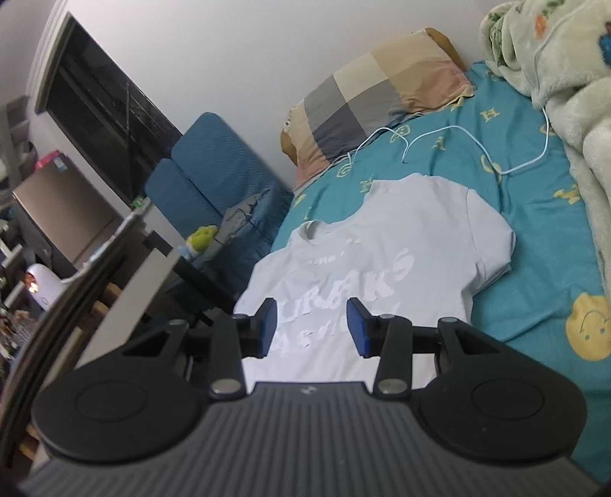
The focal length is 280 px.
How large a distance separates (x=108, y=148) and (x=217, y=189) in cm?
105.2

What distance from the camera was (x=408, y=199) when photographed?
0.46 metres

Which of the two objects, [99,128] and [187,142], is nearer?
[187,142]

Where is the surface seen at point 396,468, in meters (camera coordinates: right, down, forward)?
(0.014, 0.038, 0.034)

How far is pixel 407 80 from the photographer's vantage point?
2.605 ft

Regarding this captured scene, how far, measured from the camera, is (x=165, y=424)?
4.0 cm

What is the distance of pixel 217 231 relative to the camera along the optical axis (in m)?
1.33

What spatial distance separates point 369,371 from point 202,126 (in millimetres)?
1392

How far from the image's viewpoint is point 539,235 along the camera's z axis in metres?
0.27

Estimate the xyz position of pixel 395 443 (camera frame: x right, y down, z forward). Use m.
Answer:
(0.015, 0.037, 0.039)

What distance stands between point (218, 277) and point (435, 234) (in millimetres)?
1066

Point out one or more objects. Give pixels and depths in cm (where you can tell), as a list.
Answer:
- teal sheet (534, 267): 25.0 cm
- white cable (478, 142)

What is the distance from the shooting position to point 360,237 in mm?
511

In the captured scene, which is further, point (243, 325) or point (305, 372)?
point (305, 372)

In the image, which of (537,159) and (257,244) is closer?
(537,159)

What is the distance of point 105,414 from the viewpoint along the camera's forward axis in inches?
1.48

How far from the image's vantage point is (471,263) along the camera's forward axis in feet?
0.90

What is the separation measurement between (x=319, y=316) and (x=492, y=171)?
14.87 inches
